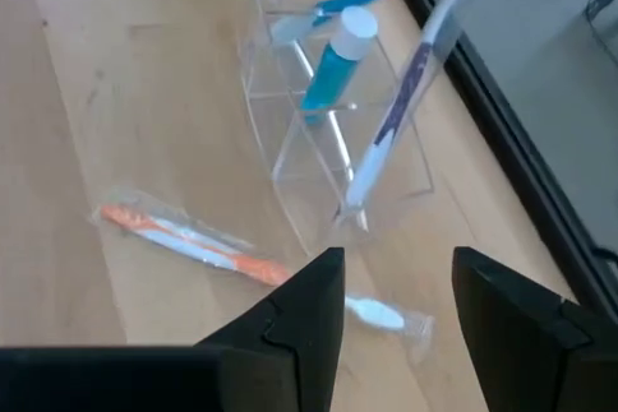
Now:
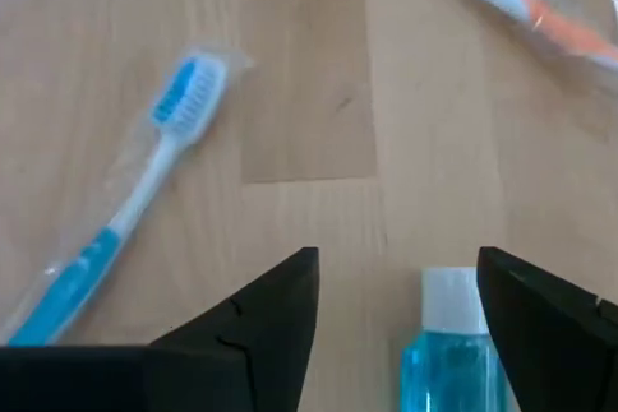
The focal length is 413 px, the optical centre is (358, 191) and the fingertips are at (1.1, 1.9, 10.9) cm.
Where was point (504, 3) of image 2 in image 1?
[221, 263]
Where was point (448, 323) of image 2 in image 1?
out of view
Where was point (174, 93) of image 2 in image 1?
out of view
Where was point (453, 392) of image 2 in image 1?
out of view
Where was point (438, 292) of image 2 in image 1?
out of view
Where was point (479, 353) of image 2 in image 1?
out of view
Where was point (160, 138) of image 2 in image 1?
out of view
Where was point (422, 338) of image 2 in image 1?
out of view
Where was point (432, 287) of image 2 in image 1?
out of view
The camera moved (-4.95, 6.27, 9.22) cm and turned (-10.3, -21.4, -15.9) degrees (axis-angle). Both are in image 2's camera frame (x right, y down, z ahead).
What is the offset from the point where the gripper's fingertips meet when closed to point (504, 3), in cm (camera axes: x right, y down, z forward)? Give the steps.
Same point in image 1: (221, 263)
Lens distortion: small
With the camera's turn undone = (221, 263) rotated by (10.3, 21.4, 15.9) degrees = (376, 169)
Shift in y = 169 - 3 = 166 px
Pixels from centre = 169 - 191 = -22 px
Depth = (focal length · move down - pixels from centre · move ahead) / shift = (413 · 6.27 - (-22) · 9.22) / 166 = (2589.51 - (-202.84)) / 166 = 2792.35 / 166 = 16.8 cm
Right of the camera ≈ 6.0 cm
Down from the camera ≈ -7.8 cm
Offset = (right, down, depth) - fingertips = (6.0, -7.8, 16.8) - (1.1, 1.9, 10.9) = (4.9, -9.7, 5.9) cm
Is that point where the fingertips would close? no
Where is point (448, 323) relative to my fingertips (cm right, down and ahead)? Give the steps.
Same point in image 1: out of view, so can't triangulate
Depth ≈ 12.6 cm
Right of the camera = (x - centre x) · depth / focal length = (448 - 358) · 12.6 / 413 = 2.7 cm
Down from the camera = (y - centre y) · depth / focal length = (323 - 191) · 12.6 / 413 = 4.0 cm
Offset = (right, down, depth) - fingertips = (2.7, 4.0, 12.6) - (1.1, 1.9, 10.9) = (1.6, 2.1, 1.7) cm
Is that point where the fingertips would close? no
